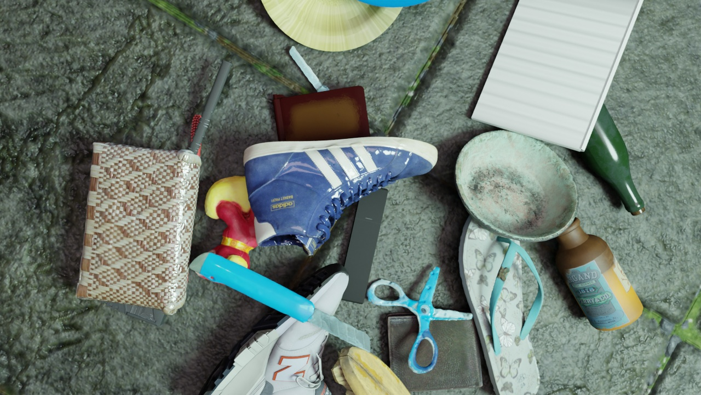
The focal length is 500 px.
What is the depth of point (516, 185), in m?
0.610
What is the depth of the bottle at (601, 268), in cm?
65.0
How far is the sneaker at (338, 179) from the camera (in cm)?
57.8
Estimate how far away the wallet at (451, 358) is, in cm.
64.7
